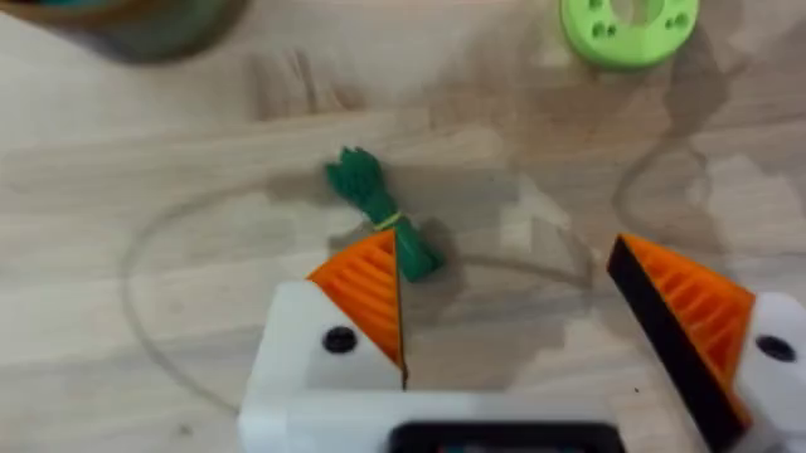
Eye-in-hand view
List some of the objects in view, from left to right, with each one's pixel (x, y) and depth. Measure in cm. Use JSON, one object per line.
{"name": "round container", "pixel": [131, 30], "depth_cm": 23.6}
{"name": "green zip tie bundle", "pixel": [358, 178], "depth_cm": 28.5}
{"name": "lime green plastic ring", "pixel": [592, 28], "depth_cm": 30.6}

